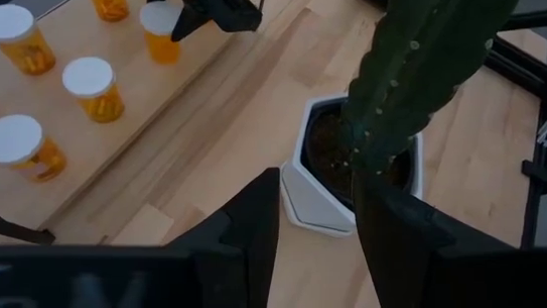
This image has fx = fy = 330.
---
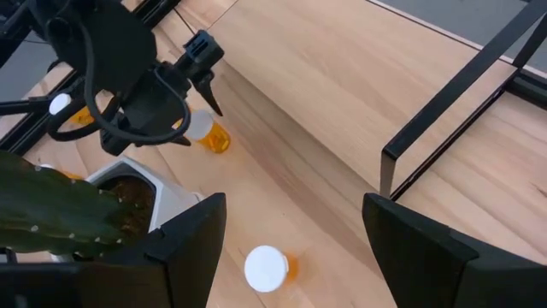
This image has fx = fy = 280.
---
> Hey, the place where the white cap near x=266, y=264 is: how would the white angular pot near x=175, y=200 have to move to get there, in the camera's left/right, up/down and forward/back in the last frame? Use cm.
right by 9.9; down by 6.4; back by 1.4
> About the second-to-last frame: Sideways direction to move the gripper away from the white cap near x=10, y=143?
right
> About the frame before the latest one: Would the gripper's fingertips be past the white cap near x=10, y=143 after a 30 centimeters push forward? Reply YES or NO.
YES
